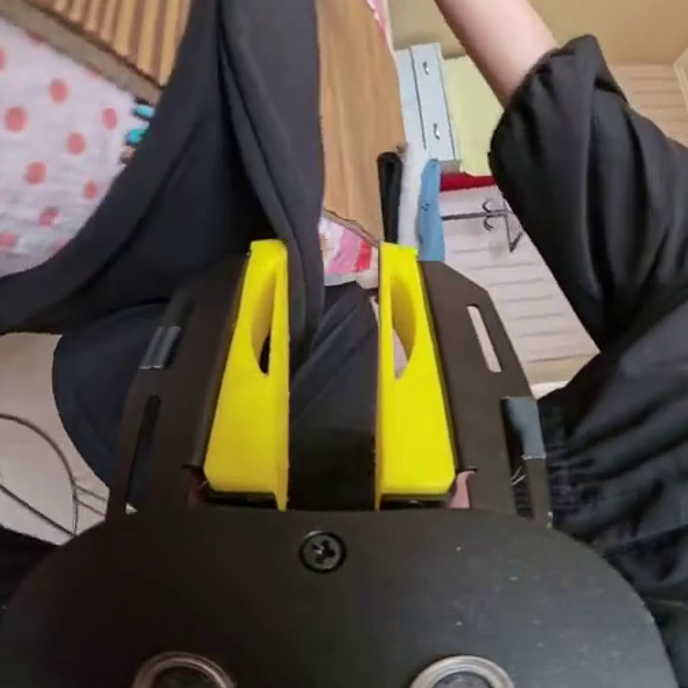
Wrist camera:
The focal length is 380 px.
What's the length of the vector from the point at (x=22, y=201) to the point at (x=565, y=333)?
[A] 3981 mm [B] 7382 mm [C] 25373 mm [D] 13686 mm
[A]

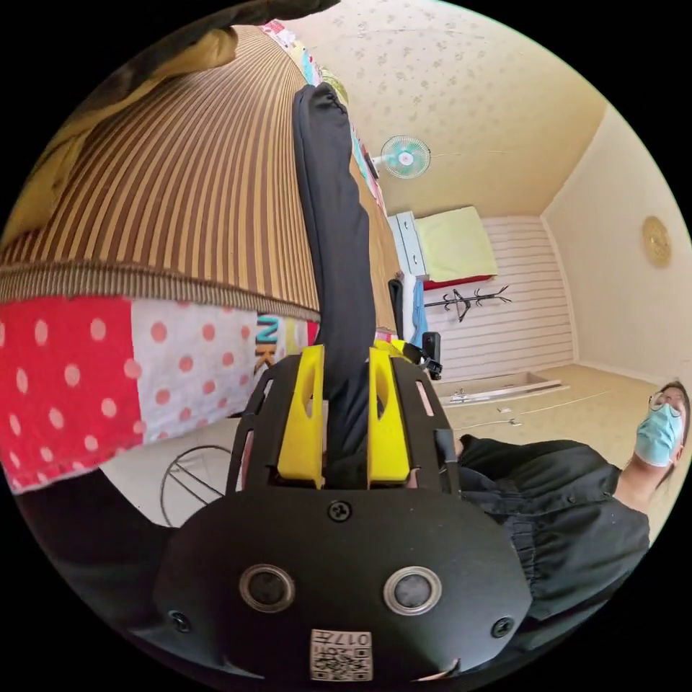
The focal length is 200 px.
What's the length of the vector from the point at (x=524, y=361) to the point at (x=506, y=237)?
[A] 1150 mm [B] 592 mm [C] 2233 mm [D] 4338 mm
[C]

